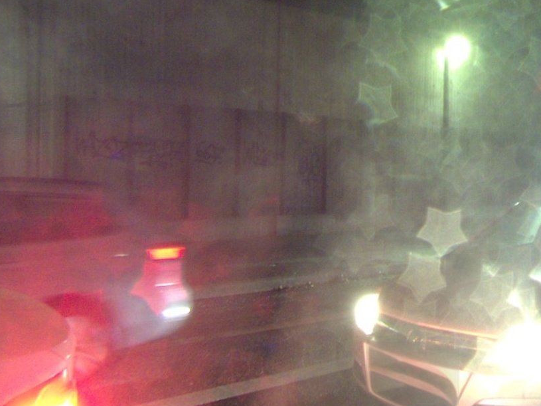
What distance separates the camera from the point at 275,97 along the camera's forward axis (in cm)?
1331

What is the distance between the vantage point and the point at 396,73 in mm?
15133

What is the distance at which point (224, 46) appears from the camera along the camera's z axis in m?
12.6

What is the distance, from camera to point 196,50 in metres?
12.3

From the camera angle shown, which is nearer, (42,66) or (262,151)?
(42,66)

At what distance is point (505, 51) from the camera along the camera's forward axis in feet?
64.0

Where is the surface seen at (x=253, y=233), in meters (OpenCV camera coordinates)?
(-0.28, 0.58, 13.14)

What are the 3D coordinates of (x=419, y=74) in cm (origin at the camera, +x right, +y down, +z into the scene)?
(362, -300, 1553)

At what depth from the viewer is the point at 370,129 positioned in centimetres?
1471

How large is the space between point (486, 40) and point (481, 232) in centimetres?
1487

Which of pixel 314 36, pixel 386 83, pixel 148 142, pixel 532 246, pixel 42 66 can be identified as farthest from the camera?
pixel 386 83

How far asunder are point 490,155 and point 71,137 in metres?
10.9

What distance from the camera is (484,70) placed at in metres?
16.9

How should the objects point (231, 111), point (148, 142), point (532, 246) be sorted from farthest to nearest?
point (231, 111), point (148, 142), point (532, 246)

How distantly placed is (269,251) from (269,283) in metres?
2.27

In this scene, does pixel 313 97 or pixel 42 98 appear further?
pixel 313 97

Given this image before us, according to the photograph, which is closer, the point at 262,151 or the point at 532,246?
the point at 532,246

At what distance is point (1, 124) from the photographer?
1057 cm

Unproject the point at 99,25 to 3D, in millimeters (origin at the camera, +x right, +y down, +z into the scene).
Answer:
(-2762, -2824, 11315)

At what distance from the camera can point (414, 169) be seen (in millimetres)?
15585

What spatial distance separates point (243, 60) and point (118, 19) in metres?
2.47

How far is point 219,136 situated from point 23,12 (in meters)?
3.78

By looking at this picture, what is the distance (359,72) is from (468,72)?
3.86 m
